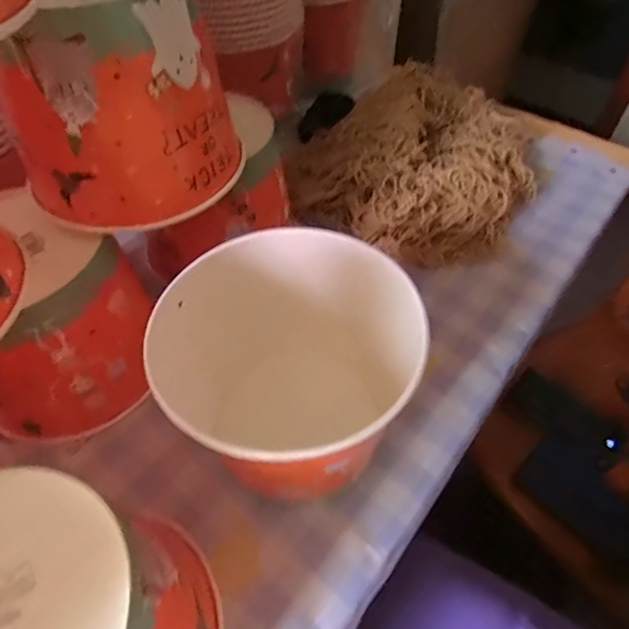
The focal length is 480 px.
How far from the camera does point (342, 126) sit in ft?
1.770

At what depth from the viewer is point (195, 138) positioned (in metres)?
0.316

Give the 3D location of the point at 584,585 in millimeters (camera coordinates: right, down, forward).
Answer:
(339, 338, 604)

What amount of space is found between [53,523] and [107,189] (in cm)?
19.8

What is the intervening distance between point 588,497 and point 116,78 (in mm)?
719

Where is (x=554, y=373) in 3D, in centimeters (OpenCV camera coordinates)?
(39.4, 9.7, 77.9)

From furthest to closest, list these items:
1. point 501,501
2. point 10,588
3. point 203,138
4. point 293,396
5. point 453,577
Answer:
point 501,501 > point 453,577 > point 293,396 > point 203,138 > point 10,588

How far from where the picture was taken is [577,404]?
2.453 feet

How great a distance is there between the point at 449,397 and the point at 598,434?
435 mm

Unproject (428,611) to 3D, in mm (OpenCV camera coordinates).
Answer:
(108, 278, 456)

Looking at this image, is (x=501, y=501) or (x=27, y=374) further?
(x=501, y=501)

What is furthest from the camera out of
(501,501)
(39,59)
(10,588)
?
(501,501)

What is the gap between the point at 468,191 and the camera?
489 mm

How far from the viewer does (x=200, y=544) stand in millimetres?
336

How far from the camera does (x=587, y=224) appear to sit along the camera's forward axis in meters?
0.544

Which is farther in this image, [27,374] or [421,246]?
[421,246]

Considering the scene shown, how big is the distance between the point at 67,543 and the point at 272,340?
0.649 feet

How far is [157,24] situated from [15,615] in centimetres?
29.5

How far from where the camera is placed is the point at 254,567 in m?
0.329

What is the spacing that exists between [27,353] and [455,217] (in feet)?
1.329

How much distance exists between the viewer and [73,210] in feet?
1.077

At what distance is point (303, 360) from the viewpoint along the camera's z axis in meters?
0.396
